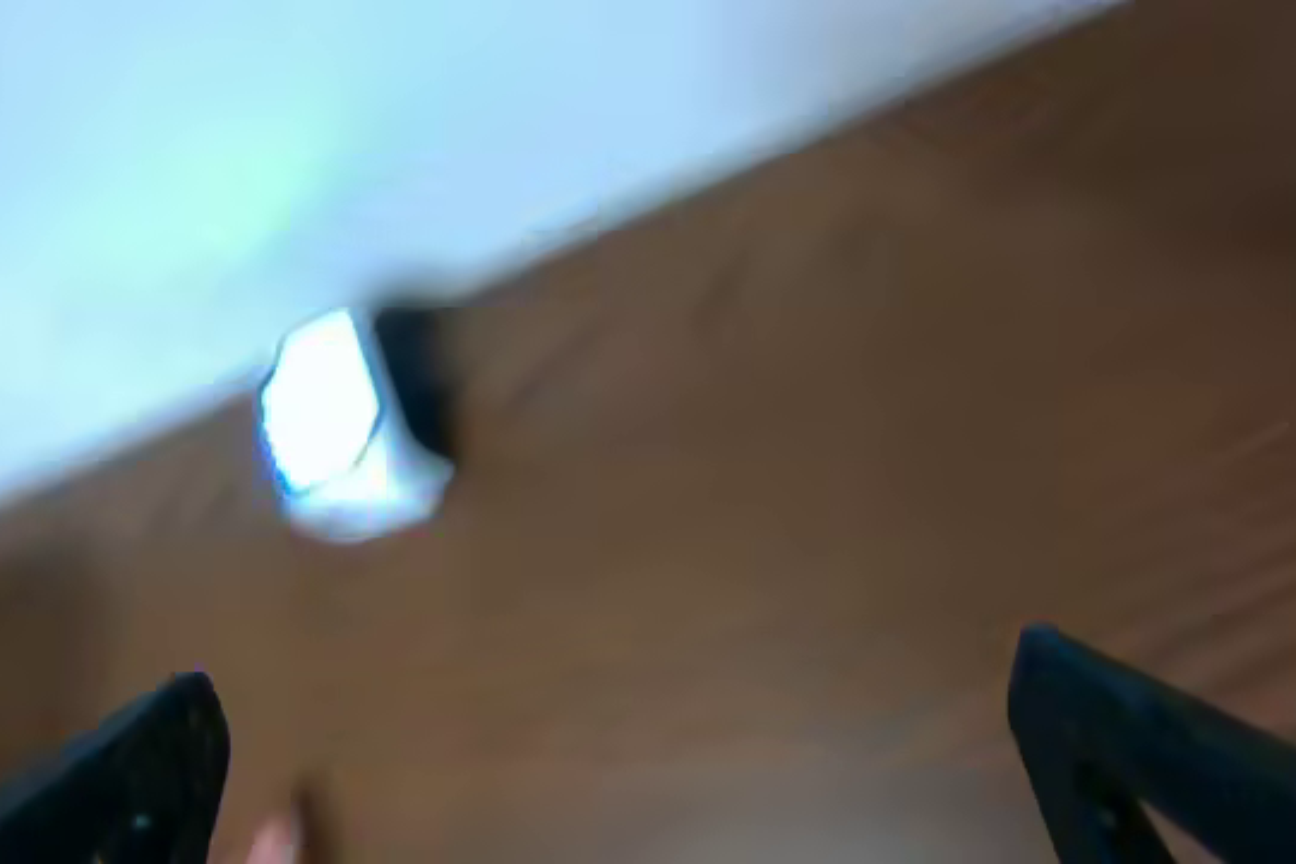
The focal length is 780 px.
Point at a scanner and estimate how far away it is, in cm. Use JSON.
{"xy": [346, 428], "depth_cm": 48.3}
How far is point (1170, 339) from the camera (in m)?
0.35
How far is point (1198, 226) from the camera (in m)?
0.36
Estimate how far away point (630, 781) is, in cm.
42.1
